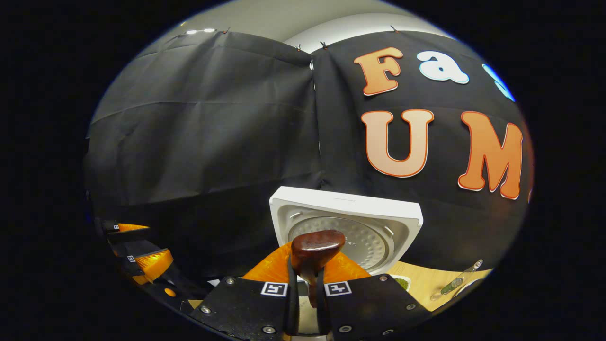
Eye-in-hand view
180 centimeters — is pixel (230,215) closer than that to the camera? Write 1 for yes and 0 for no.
1
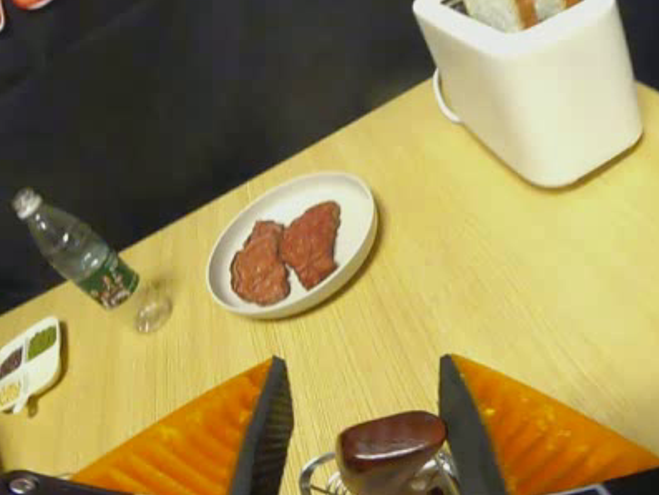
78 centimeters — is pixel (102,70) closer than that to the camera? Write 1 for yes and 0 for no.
1
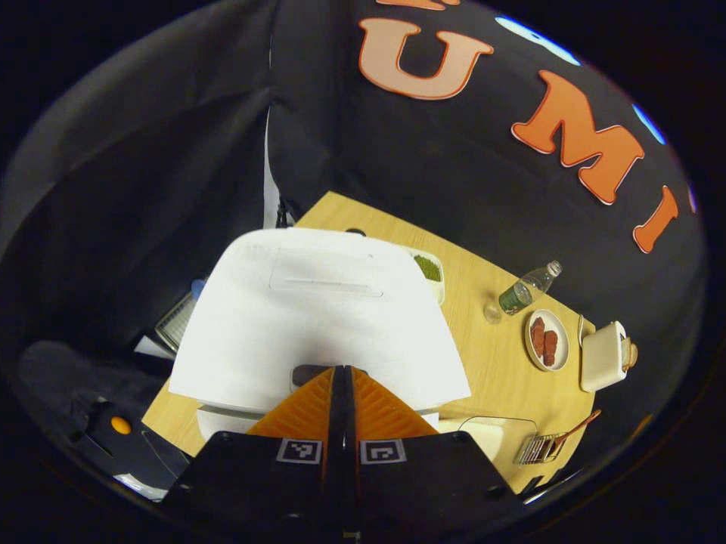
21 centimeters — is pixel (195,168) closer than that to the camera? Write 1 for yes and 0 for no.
0
